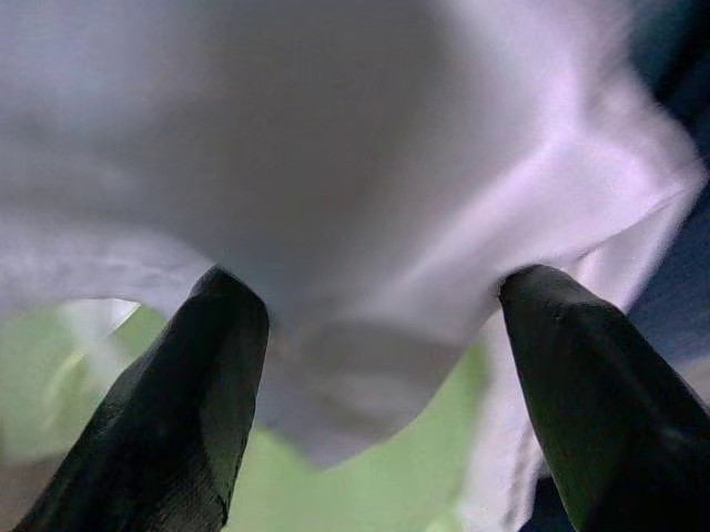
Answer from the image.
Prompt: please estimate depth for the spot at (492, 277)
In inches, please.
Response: 4 in.

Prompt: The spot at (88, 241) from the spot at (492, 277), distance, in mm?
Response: 82 mm.

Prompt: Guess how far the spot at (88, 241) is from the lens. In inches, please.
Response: 3 in.

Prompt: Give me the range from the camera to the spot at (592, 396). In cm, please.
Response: 7 cm.

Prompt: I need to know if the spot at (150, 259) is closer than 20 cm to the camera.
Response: Yes.

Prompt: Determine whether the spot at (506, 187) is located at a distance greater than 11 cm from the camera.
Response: No.

